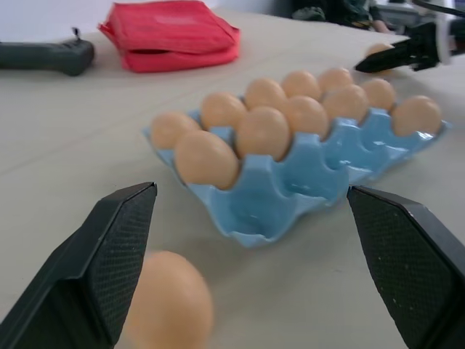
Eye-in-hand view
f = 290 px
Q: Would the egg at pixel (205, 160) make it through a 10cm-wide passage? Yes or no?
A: yes
